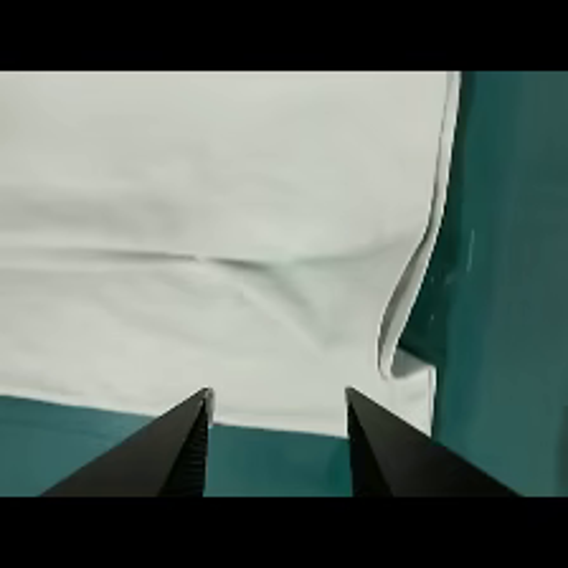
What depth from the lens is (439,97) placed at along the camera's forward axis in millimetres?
271

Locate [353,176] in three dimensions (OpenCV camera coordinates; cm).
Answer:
(5.4, -7.0, 29.3)

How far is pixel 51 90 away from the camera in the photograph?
12.25 inches

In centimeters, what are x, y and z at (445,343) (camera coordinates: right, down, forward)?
(10.6, 1.5, 31.1)

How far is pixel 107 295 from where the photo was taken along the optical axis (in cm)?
34.5

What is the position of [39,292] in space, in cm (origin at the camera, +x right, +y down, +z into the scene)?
(-12.5, -1.4, 35.0)

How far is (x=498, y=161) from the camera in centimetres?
27.7

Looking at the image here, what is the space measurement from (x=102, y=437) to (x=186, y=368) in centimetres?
8.1

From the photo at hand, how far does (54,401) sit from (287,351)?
160 millimetres

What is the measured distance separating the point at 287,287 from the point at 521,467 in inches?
6.30

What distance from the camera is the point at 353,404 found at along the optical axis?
0.500 feet

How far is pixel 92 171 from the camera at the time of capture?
323mm

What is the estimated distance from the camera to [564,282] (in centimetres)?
28.3

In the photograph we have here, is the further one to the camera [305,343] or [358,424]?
[305,343]

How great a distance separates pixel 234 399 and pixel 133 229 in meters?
0.117

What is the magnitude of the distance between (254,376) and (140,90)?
17.0 cm

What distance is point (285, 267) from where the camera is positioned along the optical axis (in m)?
0.316

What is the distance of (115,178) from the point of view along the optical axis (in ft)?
1.057

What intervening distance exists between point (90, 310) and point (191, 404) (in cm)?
21.4

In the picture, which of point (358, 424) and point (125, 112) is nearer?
point (358, 424)

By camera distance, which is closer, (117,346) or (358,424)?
(358,424)
